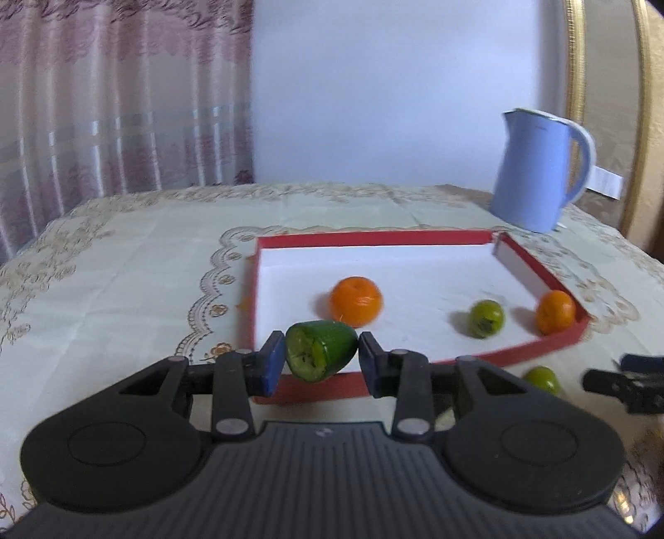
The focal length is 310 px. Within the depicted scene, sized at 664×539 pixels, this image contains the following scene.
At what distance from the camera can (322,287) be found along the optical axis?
11.84 inches

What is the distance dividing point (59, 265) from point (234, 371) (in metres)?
0.406

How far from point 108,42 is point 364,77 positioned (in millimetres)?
884

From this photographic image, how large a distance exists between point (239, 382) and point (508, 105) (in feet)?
3.980

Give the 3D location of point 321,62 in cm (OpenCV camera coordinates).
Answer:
(-1.1, -76.8, 100.8)

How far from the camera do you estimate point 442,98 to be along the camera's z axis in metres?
0.951

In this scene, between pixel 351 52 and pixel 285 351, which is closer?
pixel 285 351

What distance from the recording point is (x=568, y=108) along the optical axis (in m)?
0.683

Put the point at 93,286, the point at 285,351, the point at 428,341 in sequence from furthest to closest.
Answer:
the point at 93,286 > the point at 428,341 > the point at 285,351

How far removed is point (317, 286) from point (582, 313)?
0.909 feet

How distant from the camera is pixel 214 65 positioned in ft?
3.108

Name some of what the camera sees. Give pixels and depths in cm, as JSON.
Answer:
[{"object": "shallow red cardboard tray", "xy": [436, 237], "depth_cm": 35.6}]

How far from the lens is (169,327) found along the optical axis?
0.791 feet

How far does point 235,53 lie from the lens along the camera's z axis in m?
1.020

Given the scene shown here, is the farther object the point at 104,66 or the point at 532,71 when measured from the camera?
the point at 532,71

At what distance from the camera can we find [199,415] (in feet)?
0.551

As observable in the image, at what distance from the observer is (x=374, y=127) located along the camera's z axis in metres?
1.085

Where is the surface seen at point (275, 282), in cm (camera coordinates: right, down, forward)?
(-4.9, 2.0, 30.6)
